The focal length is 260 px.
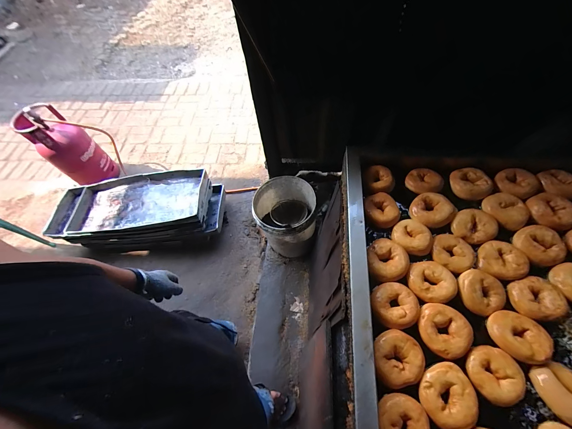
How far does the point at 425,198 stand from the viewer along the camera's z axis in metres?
0.727

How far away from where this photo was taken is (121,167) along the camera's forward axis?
202.8cm

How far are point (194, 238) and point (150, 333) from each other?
1.515m

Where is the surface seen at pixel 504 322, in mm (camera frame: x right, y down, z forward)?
(476, 235, 562)

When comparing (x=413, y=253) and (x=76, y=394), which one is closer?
(x=76, y=394)

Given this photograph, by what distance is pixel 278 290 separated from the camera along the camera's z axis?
1376 millimetres

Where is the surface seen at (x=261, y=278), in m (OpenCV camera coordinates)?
(-0.133, 0.347, 1.412)

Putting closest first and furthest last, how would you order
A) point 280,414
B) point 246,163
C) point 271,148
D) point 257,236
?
point 280,414
point 271,148
point 257,236
point 246,163

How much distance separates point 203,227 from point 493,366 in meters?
1.369

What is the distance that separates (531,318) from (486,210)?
277mm

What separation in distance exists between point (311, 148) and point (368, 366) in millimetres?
1056

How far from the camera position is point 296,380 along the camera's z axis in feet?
3.754

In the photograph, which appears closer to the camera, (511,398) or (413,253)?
(511,398)

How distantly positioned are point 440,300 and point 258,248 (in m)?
1.137

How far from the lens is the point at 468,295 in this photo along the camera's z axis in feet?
1.935

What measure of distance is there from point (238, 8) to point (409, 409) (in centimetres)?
95.4

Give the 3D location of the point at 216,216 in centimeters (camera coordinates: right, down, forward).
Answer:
(-44.1, 1.3, 164.9)

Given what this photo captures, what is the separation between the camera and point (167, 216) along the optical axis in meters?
1.526

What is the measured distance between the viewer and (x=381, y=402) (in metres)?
0.514

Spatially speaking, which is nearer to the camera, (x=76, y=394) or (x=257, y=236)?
(x=76, y=394)

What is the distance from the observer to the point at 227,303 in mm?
1418

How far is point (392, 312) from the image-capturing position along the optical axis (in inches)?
23.01

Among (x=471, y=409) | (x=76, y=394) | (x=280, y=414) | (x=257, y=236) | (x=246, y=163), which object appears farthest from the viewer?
(x=246, y=163)
